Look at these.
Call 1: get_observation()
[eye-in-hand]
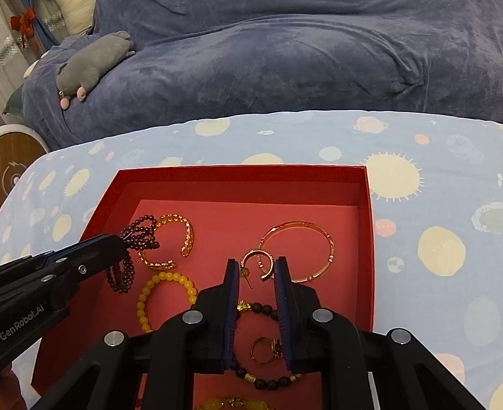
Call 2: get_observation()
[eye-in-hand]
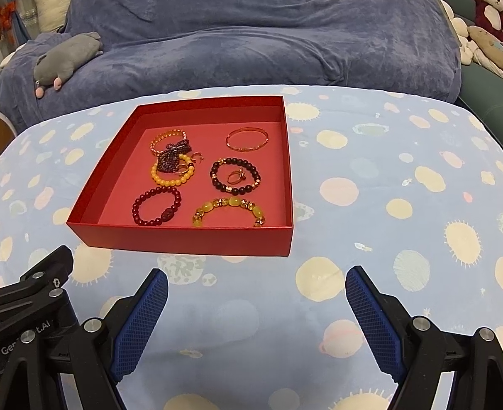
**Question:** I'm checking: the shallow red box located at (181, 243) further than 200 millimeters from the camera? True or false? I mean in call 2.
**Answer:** True.

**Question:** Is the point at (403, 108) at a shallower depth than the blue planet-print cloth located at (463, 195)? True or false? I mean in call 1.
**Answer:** False.

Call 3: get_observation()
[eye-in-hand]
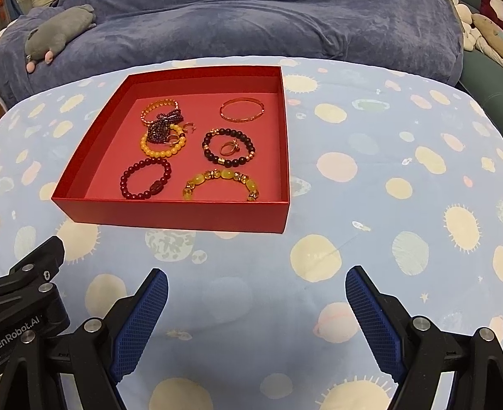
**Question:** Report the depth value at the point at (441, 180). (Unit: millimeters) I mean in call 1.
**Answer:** 207

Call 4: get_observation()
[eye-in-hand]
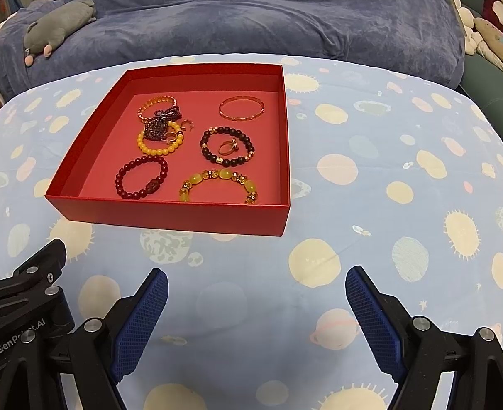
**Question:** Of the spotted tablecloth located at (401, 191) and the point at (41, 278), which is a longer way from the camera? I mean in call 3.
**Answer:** spotted tablecloth located at (401, 191)

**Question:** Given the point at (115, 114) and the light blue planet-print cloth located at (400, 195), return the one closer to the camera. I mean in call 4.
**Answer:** light blue planet-print cloth located at (400, 195)

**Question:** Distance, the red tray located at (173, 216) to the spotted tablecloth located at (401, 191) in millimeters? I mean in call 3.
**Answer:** 248

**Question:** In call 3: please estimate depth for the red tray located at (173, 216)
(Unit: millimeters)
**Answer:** 221

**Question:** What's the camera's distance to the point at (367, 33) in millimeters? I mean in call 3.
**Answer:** 734

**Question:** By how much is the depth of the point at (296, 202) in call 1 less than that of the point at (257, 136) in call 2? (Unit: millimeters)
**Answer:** 149

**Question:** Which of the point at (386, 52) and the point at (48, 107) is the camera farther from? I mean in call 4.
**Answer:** point at (386, 52)

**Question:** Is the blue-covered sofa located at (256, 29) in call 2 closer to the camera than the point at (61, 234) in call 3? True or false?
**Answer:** False.

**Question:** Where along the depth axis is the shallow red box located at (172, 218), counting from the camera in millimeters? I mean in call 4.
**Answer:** 213

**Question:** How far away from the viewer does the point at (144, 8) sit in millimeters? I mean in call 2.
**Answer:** 1014

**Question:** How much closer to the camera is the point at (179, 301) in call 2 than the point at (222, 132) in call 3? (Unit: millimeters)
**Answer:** 91

